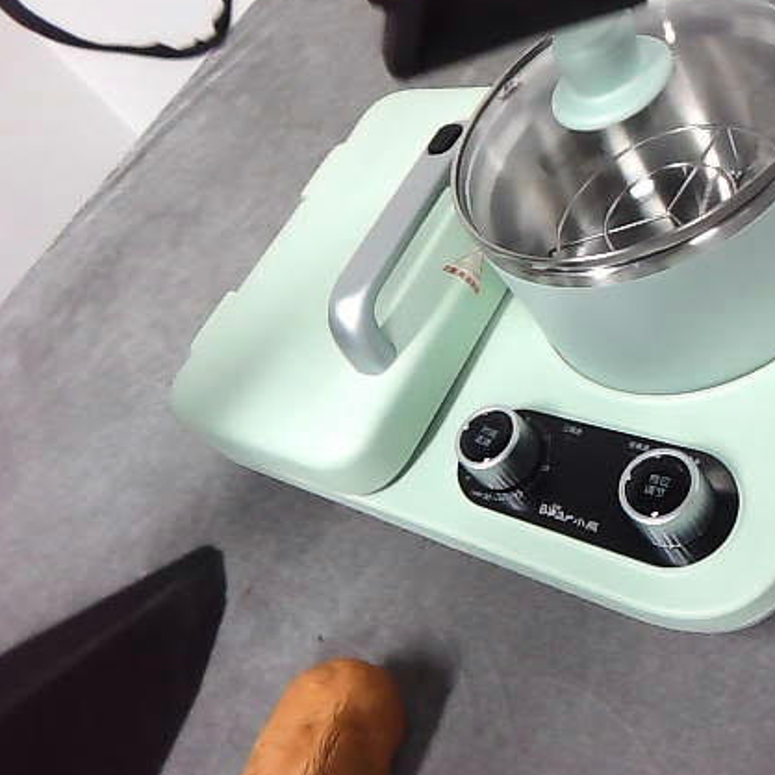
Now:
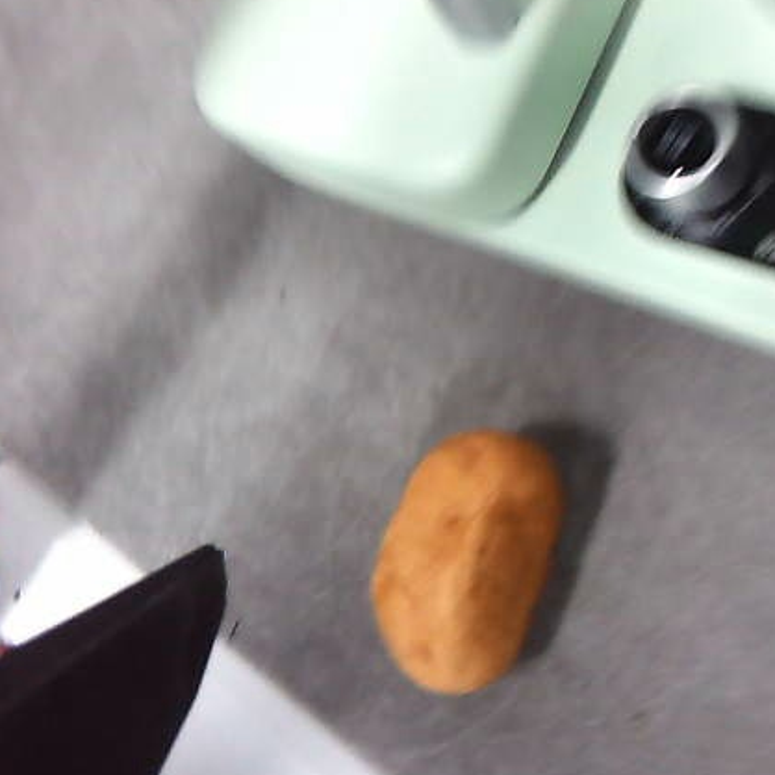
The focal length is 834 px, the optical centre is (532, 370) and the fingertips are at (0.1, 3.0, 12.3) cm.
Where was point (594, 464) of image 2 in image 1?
[434, 692]
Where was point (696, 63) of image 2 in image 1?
[507, 388]
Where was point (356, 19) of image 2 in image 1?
[293, 354]
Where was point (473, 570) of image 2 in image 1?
[318, 765]
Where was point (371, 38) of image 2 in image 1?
[301, 366]
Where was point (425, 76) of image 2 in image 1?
[331, 392]
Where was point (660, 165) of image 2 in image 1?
[476, 453]
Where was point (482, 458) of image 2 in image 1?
[339, 674]
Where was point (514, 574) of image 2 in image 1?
out of view
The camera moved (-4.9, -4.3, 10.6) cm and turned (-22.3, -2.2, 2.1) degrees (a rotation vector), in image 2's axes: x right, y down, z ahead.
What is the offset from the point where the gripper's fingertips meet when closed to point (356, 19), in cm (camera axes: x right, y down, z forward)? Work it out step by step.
In image 1: (293, 354)
Lens distortion: small
Without the rotation = (293, 354) rotated by (22.3, 2.2, -2.1) degrees = (302, 21)
Disparity in x = 302 - 356 = -54 px
Pixels from centre = 302 - 532 = -230 px
Depth = (focal length × move right - pixels from centre × move ahead) / disparity = (834 × (-4.9) - (-230) × 10.6) / (-54) = (-4086.6 - (-2438)) / (-54) = -1648.6 / (-54) = 30.5 cm
Right of the camera = (x - centre x) × depth / focal length = (356 - 532) × 30.5 / 834 = -6.4 cm
Down from the camera = (y - centre y) × depth / focal length = (19 - 370) × 30.5 / 834 = -12.8 cm
Offset = (right, down, depth) - fingertips = (-6.4, -12.8, 30.5) - (0.1, 3.0, 12.3) = (-6.5, -15.8, 18.2) cm
If I closed now, would that point be between the fingertips? no
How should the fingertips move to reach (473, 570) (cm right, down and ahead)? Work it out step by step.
In image 1: (318, 765)
Lens distortion: small
Without the rotation = (318, 765) rotated by (22.3, 2.2, -2.1) degrees = (378, 419)
Disparity in y = 419 - 570 = -151 px
Pixels from centre = 419 - 370 = 49 px
Depth = (focal length × move down - pixels from centre × move ahead) / disparity = (834 × (-4.3) - 49 × 10.6) / (-151) = (-3586.2 - 519.4) / (-151) = -4105.6 / (-151) = 27.2 cm
Right of the camera = (x - centre x) × depth / focal length = (473 - 532) × 27.2 / 834 = -1.9 cm
Down from the camera = (y - centre y) × depth / focal length = (570 - 370) × 27.2 / 834 = 6.5 cm
Offset = (right, down, depth) - fingertips = (-1.9, 6.5, 27.2) - (0.1, 3.0, 12.3) = (-2.0, 3.5, 14.9) cm
If I closed now, would that point be between the fingertips? no
